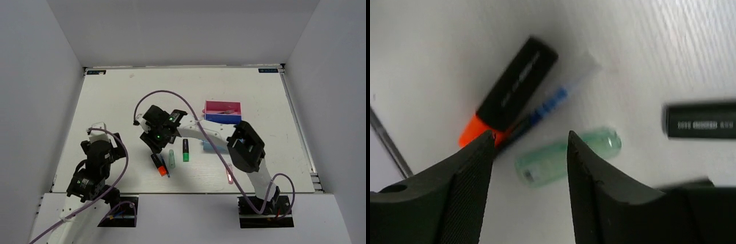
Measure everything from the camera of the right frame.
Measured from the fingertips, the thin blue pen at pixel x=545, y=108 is 6 cm away.
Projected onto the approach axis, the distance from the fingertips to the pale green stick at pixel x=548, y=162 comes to 3 cm.
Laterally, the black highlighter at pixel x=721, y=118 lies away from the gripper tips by 12 cm to the right.
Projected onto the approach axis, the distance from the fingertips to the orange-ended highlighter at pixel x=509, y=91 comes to 5 cm.
